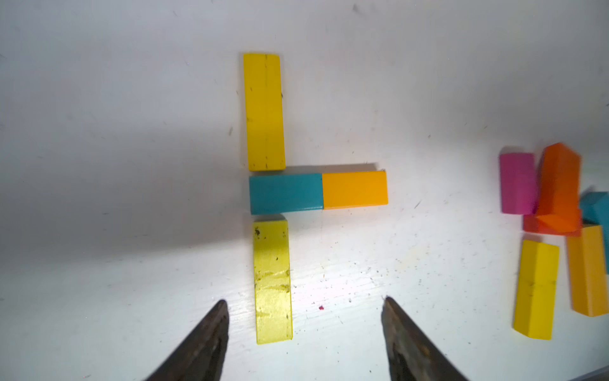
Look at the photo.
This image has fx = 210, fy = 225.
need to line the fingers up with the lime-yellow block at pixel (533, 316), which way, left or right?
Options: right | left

right

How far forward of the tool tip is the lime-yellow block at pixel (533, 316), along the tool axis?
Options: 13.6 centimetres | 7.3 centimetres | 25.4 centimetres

7.3 centimetres

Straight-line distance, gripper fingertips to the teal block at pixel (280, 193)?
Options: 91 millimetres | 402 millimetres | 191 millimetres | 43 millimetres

91 millimetres

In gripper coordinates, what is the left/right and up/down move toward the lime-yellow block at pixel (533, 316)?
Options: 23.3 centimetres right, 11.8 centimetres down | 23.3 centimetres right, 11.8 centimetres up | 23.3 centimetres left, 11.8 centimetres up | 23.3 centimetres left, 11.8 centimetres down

23.3 centimetres right, 11.8 centimetres down

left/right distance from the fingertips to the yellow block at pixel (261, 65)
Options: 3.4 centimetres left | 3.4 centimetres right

3.4 centimetres left

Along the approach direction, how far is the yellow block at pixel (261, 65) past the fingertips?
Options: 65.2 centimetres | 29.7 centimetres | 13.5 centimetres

13.5 centimetres

